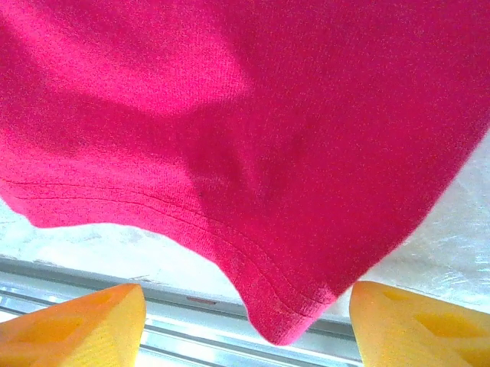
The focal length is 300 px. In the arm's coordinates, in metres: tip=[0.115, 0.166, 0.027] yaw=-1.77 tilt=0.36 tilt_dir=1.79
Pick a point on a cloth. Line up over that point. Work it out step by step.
Cloth: at (285, 137)
Going straight down, the gripper lands at: (251, 283)
Gap right in the picture ≈ 0.006 m
Gap up in the picture ≈ 0.047 m
Picture right, in the arm's axes = (cos(yaw), sin(yaw)) = (cos(-1.77), sin(-1.77)) = (-0.198, -0.980)
Picture up, in the arm's axes = (-sin(yaw), cos(yaw)) = (0.980, -0.198)
Move = gap right × picture right + gap up × picture up = 0.006 × (-0.198, -0.980) + 0.047 × (0.980, -0.198) = (0.045, -0.015) m
Goal = tip + move = (0.115, 0.166) + (0.045, -0.015) = (0.160, 0.151) m
Distance to move = √(0.045² + (-0.015)²) = 0.047 m
Lined up before the move (within 0.02 m)? 0.047 ≥ 0.02, so no
